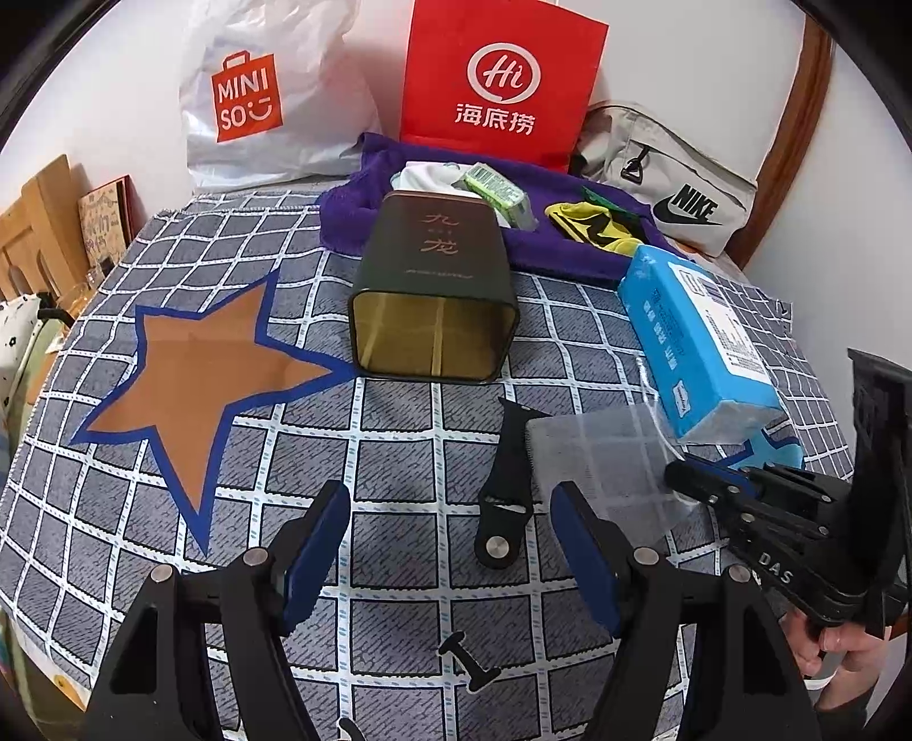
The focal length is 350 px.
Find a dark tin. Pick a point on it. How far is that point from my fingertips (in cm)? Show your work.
Where the fingertips would meet: pixel (450, 487), depth ≈ 13.1 cm
Dark tin: pixel (436, 297), depth ≈ 14.9 cm
Forward = object depth - fingertip depth = 14.9 - 13.1 = 1.8 cm
Right of the fingertips ≈ -0.6 cm
Down from the fingertips ≈ -7.8 cm
Total distance = √(forward² + right² + down²) = √(1.8² + (-0.6)² + (-7.8)²) = 8.0 cm
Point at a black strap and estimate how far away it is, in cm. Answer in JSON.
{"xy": [508, 491], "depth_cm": 16.5}
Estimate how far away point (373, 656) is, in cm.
11.2
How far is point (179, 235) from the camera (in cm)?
24.1
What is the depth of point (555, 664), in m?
0.118
